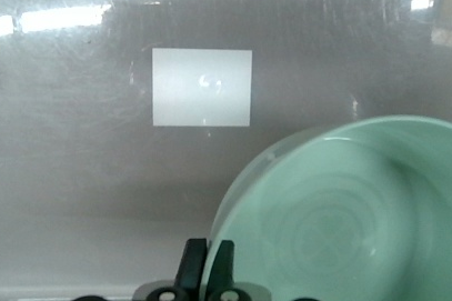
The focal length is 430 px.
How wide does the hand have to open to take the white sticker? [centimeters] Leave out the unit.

4.5

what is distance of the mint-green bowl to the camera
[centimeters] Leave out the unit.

19.0

